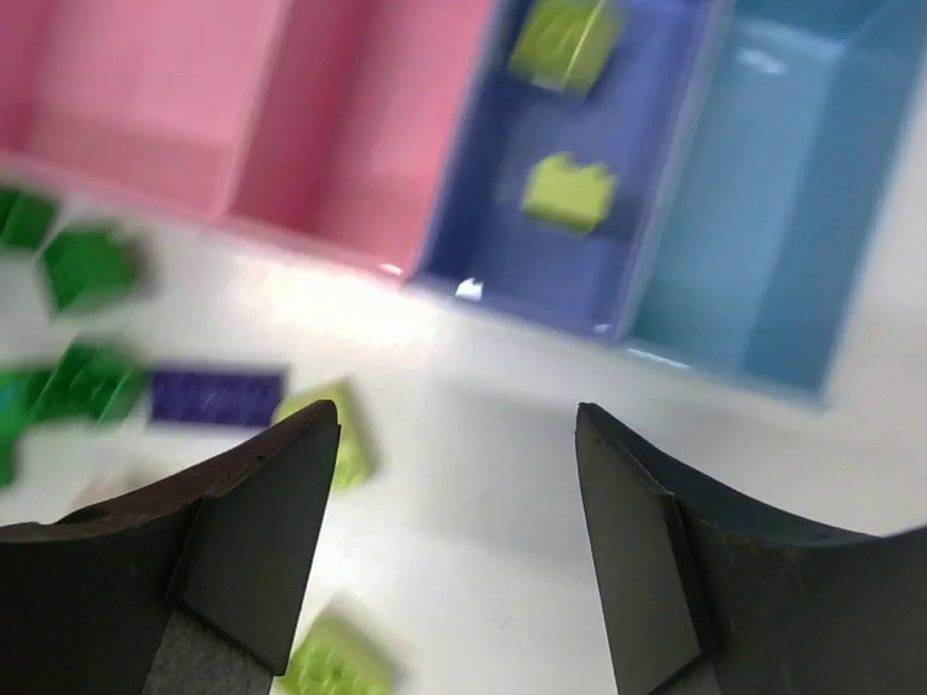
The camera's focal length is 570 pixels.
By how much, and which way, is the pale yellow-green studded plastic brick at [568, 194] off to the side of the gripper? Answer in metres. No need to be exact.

0.04 metres right.

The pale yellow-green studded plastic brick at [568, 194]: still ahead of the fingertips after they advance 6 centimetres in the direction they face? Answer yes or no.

Yes.

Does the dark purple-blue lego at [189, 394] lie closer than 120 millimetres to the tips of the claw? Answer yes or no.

No.

